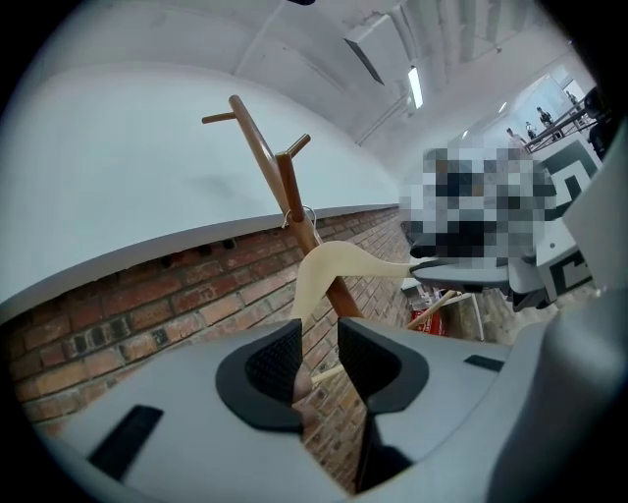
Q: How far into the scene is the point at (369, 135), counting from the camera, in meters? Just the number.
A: 2.160
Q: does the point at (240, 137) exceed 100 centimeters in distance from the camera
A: no
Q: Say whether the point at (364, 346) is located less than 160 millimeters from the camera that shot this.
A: yes
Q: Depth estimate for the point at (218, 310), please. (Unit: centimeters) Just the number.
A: 33.0
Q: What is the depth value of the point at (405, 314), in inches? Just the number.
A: 35.7
